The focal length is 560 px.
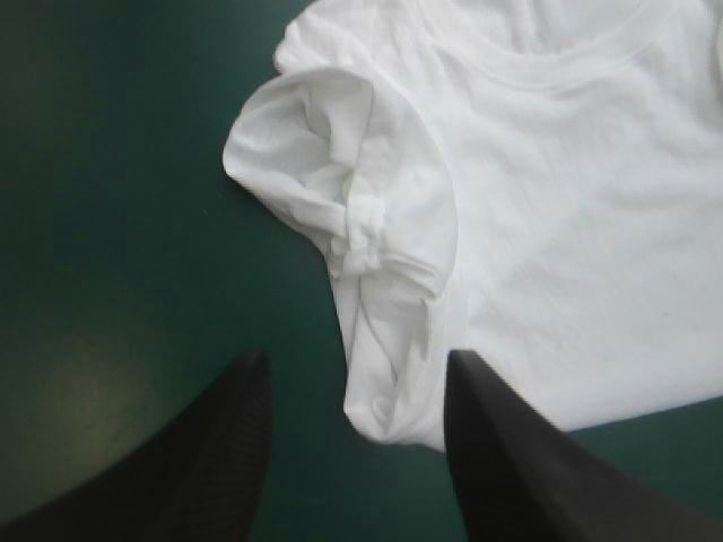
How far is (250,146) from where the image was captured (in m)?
0.32

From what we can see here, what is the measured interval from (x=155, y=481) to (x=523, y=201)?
11.70 inches

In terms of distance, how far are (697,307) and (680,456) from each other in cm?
8.6

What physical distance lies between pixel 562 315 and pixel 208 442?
28.5 cm

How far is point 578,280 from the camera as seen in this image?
331 mm

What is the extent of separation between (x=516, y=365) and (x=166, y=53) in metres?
0.28

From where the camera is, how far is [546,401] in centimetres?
32.2

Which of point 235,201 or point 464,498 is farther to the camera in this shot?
point 235,201

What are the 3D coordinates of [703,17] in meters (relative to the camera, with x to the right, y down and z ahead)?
(0.216, -0.141, 0.352)

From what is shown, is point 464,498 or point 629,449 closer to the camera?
point 464,498

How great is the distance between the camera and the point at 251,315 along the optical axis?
1.062 feet

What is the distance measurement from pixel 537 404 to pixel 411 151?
0.16m

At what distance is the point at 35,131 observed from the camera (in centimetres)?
33.4

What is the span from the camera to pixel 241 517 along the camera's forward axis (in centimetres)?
9.6

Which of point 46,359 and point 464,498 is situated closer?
point 464,498

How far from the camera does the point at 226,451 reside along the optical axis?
0.09m

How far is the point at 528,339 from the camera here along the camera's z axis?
326 mm

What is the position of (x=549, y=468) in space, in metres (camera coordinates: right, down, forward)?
(0.025, 0.030, 0.074)

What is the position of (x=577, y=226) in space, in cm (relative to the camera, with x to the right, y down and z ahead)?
(13.1, -1.0, 33.5)

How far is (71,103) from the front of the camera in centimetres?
33.8

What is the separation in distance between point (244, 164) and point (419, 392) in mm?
159
